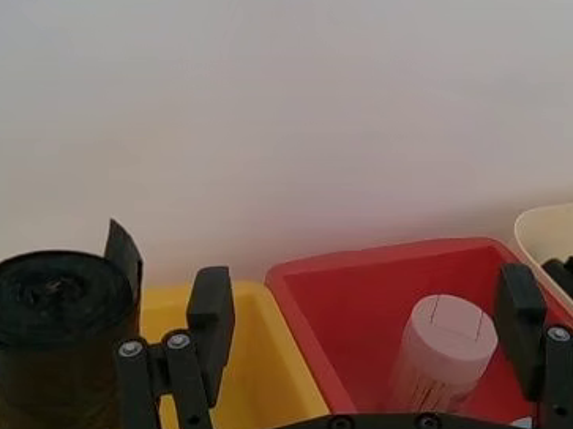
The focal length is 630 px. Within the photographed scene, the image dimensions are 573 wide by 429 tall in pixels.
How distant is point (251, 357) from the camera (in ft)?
1.20

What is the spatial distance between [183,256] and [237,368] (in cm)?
8.4

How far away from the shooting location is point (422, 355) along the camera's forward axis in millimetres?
330

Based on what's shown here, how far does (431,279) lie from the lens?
42.8cm

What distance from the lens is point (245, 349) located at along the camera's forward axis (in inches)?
14.54

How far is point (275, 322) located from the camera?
0.34 meters

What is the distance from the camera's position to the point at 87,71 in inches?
12.86

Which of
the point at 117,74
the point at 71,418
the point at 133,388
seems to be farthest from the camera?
the point at 117,74

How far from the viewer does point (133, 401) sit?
13.7 centimetres

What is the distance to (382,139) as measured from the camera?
1.371 ft

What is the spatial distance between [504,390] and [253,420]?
17.4 cm

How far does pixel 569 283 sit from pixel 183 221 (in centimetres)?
27.1

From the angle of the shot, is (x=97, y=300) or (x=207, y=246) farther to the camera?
(x=207, y=246)

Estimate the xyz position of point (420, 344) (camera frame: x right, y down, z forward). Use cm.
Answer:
(7.2, 7.1, 33.0)

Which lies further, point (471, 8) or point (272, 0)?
point (471, 8)

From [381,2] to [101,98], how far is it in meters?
0.16

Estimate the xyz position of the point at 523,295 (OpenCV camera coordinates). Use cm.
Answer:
(6.1, 2.1, 15.5)

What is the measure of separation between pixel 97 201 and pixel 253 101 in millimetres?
106

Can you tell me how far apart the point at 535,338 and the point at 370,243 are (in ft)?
1.07

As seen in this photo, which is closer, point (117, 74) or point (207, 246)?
point (117, 74)

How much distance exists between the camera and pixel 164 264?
1.362ft

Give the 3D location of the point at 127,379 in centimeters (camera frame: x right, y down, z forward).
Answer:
(-3.5, 3.7, 14.3)

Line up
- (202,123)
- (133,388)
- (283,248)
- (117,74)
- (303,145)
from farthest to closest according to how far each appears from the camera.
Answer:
(283,248)
(303,145)
(202,123)
(117,74)
(133,388)
